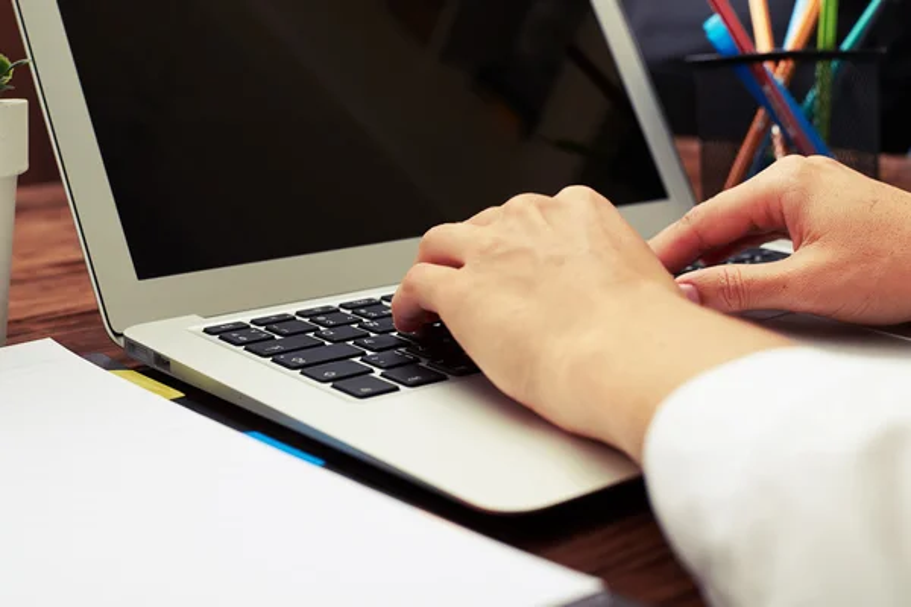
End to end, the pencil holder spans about 104mm.
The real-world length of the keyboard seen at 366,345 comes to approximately 228mm.
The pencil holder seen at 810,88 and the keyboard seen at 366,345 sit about 389mm from each other.
